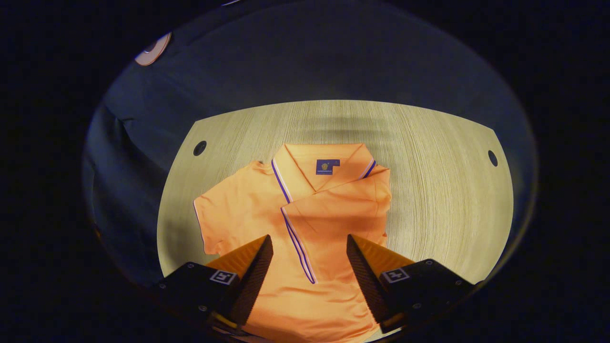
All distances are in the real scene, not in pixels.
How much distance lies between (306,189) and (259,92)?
1.006 feet

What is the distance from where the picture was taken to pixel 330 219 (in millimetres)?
226

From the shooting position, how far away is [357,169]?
25.3 centimetres

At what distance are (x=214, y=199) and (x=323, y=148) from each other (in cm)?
25.7

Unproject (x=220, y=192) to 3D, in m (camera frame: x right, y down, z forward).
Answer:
(-0.181, 0.040, 0.287)

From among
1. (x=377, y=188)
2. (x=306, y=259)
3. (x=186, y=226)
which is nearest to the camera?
(x=306, y=259)

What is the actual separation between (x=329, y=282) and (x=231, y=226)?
0.207 m

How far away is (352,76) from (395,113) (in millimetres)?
145

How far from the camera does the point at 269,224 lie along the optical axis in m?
0.242

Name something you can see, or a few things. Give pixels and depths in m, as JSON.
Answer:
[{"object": "shirt", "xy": [305, 224], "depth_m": 0.230}, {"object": "folded sleeve", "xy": [333, 209], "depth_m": 0.233}]

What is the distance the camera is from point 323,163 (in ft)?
0.902

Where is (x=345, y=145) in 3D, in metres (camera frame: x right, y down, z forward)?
(0.077, -0.065, 0.281)

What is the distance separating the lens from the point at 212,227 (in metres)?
0.255

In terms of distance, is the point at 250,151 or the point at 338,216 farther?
the point at 250,151

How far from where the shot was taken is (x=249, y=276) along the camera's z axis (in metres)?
0.076

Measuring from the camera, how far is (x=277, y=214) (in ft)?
0.810

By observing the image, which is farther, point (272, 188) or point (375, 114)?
point (375, 114)

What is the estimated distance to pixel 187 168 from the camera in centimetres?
37.1
